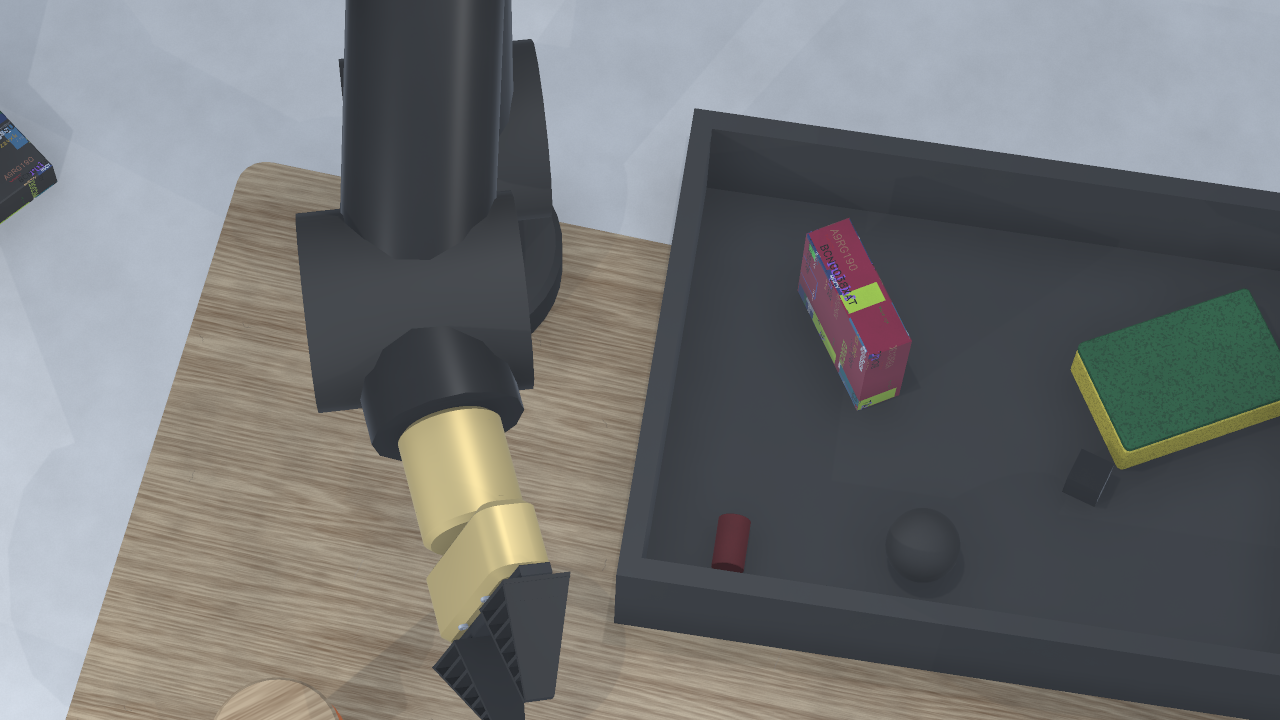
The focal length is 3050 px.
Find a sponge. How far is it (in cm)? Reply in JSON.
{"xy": [1180, 378], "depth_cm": 178.0}
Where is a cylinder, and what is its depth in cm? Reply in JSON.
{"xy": [731, 543], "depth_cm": 174.5}
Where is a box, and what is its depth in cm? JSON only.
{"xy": [853, 314], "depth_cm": 174.7}
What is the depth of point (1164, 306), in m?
1.84
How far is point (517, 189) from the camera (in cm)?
166.6
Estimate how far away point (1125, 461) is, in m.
1.78
